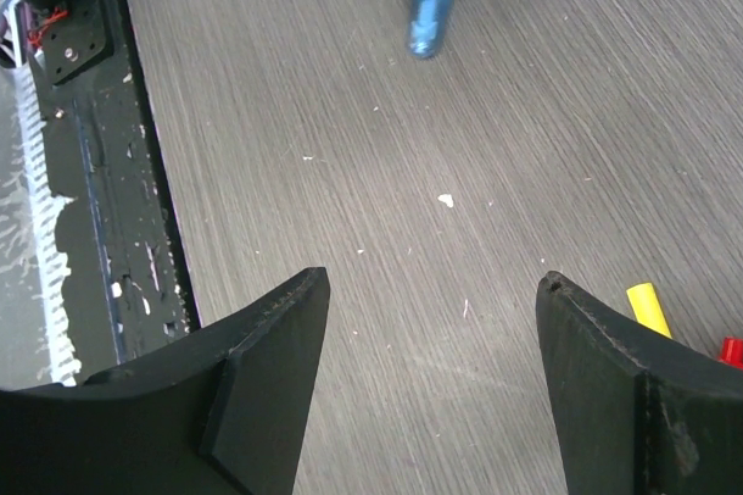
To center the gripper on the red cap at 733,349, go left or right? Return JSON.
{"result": "right"}
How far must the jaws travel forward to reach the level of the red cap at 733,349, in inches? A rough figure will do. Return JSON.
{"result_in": 1}
